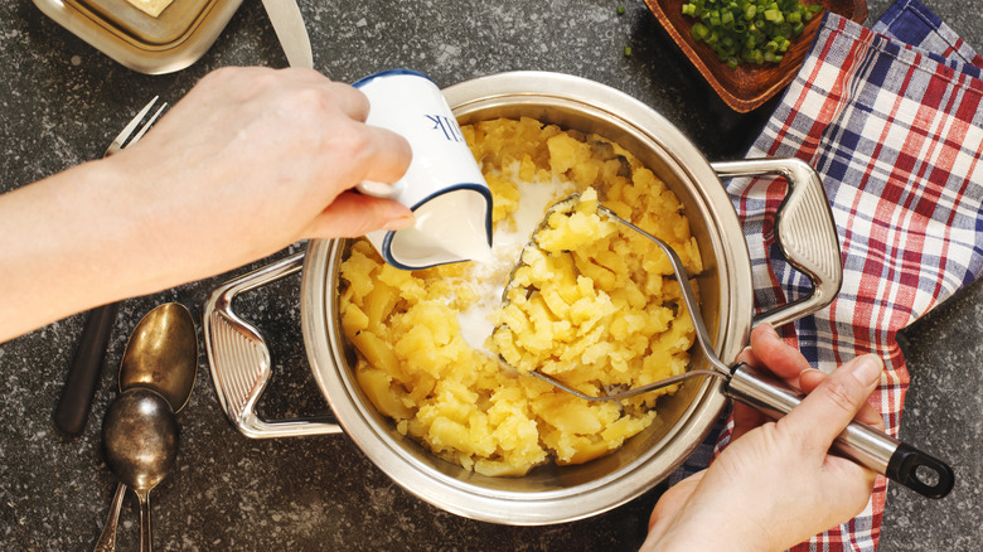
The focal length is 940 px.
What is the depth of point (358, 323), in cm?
51.7
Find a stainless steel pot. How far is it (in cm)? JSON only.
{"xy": [673, 415], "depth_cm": 52.5}
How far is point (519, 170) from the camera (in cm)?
55.1
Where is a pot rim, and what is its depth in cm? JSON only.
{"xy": [608, 484], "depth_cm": 50.2}
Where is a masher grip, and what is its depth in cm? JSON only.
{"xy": [851, 436], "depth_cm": 43.4}
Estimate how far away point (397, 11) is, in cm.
59.2
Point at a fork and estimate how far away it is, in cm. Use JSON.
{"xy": [97, 315], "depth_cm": 55.9}
